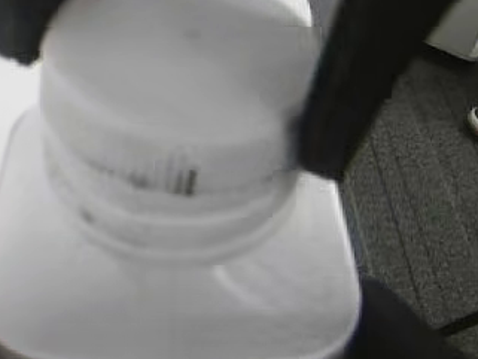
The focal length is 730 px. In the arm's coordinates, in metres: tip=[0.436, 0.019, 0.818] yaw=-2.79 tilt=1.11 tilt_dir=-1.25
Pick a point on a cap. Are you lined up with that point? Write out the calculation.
Cap: pixel (177, 72)
Spot straight below the gripper: (170, 338)
Gap right in the image ≈ -0.003 m
Gap up in the image ≈ 0.014 m
Image right, in the arm's axes = (cos(yaw), sin(yaw)) = (cos(-2.79), sin(-2.79)) = (-0.939, -0.344)
Image up, in the arm's axes = (-sin(yaw), cos(yaw)) = (0.344, -0.939)
Move = gap right · image right + gap up · image up = -0.003 · (-0.939, -0.344) + 0.014 · (0.344, -0.939) = (0.008, -0.012) m
New position = tip + move = (0.436, 0.019) + (0.008, -0.012) = (0.444, 0.007) m
Distance to move = √(0.008² + (-0.012)²) = 0.014 m
Lined up (within 0.02 m)? 0.014 < 0.02, so yes
